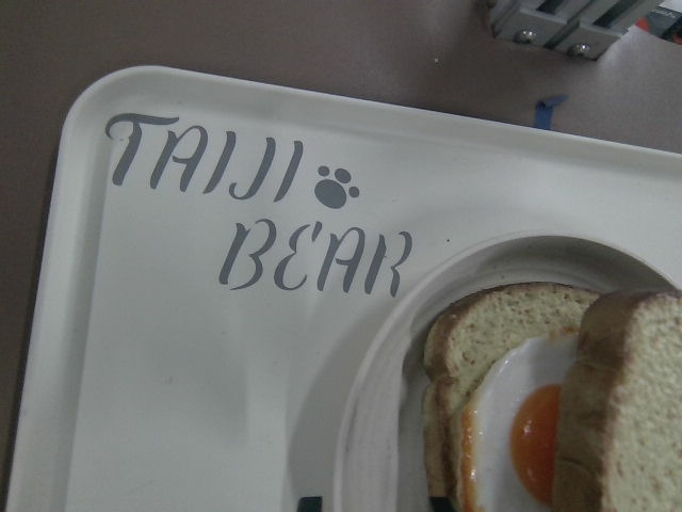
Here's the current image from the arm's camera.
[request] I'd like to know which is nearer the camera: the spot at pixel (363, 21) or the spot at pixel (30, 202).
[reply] The spot at pixel (30, 202).
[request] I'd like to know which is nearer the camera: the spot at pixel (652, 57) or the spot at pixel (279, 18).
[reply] The spot at pixel (279, 18).
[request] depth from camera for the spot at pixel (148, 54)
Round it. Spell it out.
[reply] Twenty-one centimetres.
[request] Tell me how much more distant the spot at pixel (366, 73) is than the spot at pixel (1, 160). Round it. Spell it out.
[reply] Five centimetres.
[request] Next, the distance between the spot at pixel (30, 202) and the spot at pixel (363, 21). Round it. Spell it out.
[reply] Seventeen centimetres.
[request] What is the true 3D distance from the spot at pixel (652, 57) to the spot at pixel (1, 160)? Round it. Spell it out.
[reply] Thirty-three centimetres.
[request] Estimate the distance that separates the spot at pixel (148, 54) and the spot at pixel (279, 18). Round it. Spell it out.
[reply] Six centimetres.
